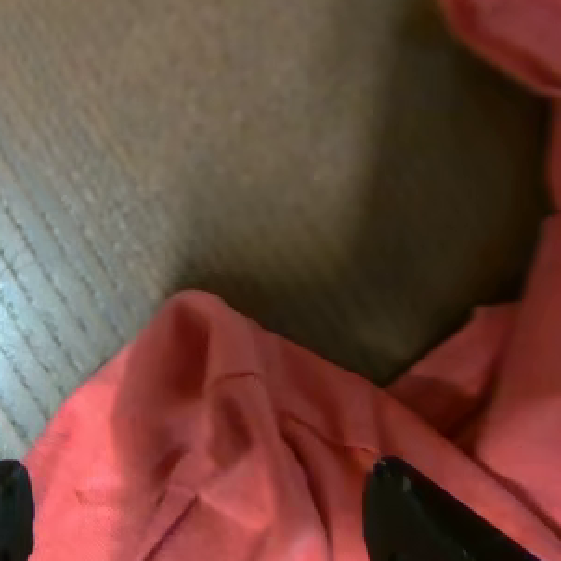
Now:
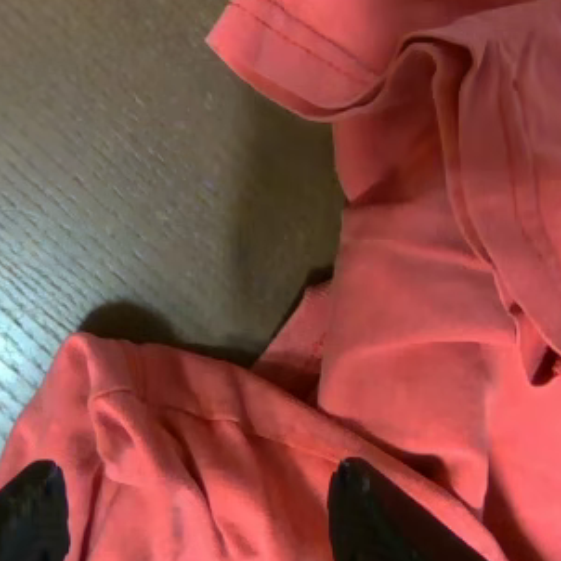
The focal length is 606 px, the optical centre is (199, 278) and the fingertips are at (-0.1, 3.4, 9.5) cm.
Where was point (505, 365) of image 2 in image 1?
out of view
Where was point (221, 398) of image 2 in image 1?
[357, 420]
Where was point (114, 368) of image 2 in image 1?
[242, 349]
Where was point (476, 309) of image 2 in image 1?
out of view
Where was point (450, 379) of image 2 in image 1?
out of view
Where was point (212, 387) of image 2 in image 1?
[345, 404]
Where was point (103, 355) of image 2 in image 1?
[231, 329]
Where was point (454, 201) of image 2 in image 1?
out of view
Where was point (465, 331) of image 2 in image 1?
out of view
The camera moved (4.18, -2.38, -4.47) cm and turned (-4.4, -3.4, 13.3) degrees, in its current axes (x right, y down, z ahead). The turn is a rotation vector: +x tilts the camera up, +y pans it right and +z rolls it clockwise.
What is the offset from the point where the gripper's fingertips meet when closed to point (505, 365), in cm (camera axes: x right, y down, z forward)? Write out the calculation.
In image 1: out of view, so can't triangulate
Depth: about 18.1 cm
Right of the camera = (x - centre x) * depth / focal length = (505 - 199) * 18.1 / 606 = 9.1 cm
Down from the camera = (y - centre y) * depth / focal length = (365 - 278) * 18.1 / 606 = 2.6 cm
Offset = (right, down, depth) - fingertips = (9.1, 2.6, 18.1) - (-0.1, 3.4, 9.5) = (9.2, -0.8, 8.6) cm
Is that point where the fingertips would close? no
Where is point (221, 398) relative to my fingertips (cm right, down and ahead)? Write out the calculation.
In image 1: (357, 420)
Lens distortion: small
With the camera's turn undone = (357, 420) rotated by (4.4, 3.4, -13.3) degrees = (417, 330)
Parallax in x = 417 - 221 = 196 px
Pixels from centre = 417 - 199 = 218 px
Depth = (focal length * move right - pixels from centre * move ahead) / parallax = (606 * 4.18 - 218 * (-4.47)) / 196 = (2533.08 - (-974.46)) / 196 = 3507.54 / 196 = 17.9 cm
Right of the camera = (x - centre x) * depth / focal length = (221 - 199) * 17.9 / 606 = 0.6 cm
Down from the camera = (y - centre y) * depth / focal length = (398 - 278) * 17.9 / 606 = 3.5 cm
Offset = (right, down, depth) - fingertips = (0.6, 3.5, 17.9) - (-0.1, 3.4, 9.5) = (0.7, 0.1, 8.4) cm
Is that point where the fingertips would close? no
